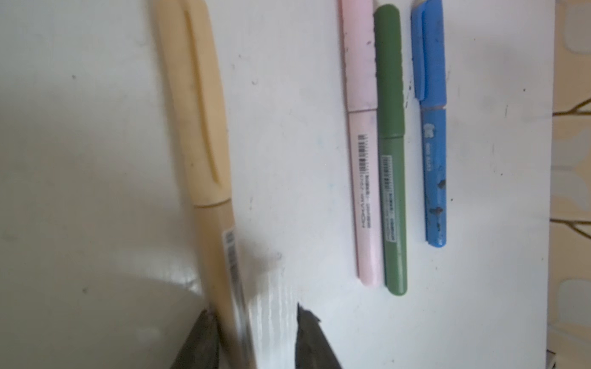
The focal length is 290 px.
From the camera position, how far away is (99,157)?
70mm

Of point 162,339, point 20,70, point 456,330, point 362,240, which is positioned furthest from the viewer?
point 456,330

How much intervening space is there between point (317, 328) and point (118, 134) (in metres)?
0.077

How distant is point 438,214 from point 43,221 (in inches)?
7.65

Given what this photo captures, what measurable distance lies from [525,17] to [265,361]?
0.379 m

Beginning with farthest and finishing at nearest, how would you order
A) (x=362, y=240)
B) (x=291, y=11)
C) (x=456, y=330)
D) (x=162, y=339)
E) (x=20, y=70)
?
(x=456, y=330) > (x=362, y=240) > (x=291, y=11) > (x=162, y=339) > (x=20, y=70)

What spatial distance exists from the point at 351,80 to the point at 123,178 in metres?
0.101

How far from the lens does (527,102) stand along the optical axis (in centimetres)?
32.4

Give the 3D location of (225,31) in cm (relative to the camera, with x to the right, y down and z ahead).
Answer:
(-2.4, -4.8, 9.1)

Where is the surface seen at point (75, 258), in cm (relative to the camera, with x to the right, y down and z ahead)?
(-5.8, 1.8, 6.9)

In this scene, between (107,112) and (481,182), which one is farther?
(481,182)

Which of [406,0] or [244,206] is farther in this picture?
[406,0]

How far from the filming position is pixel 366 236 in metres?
0.146

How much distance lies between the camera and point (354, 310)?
0.500 ft

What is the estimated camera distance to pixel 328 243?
0.136 meters

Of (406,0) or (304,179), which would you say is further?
(406,0)

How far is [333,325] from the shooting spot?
0.142m

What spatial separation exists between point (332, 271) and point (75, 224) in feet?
0.347

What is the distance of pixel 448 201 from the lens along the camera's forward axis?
21.6 cm

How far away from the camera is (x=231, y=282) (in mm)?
95

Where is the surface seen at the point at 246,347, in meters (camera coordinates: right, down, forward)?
(-0.018, 0.053, 0.101)

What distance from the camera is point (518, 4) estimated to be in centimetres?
29.1

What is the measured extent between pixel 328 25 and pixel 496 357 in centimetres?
32.8
